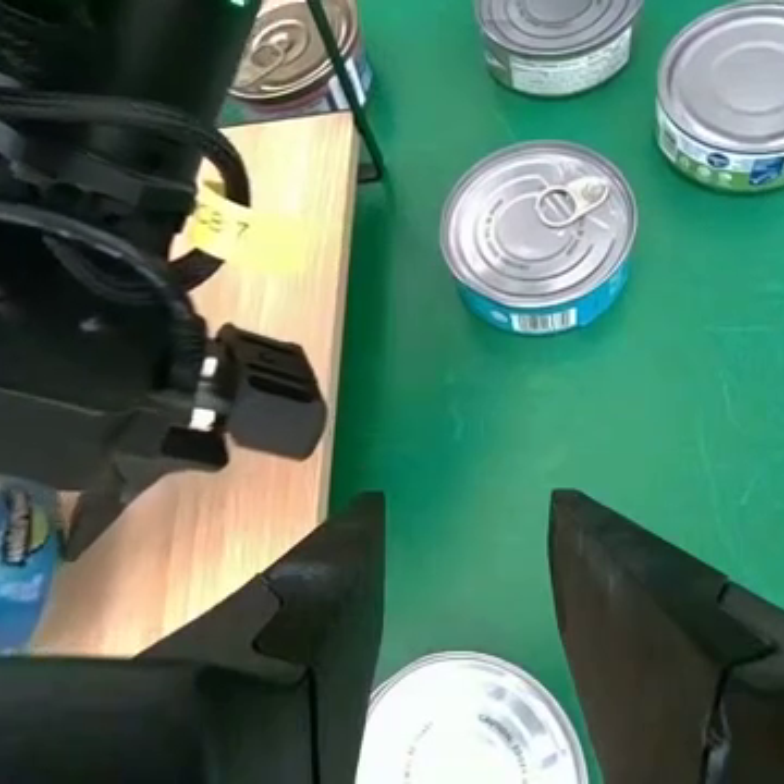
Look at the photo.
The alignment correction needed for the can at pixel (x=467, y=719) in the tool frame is 1 cm right and 14 cm down.
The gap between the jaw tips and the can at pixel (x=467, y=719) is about 17 cm.
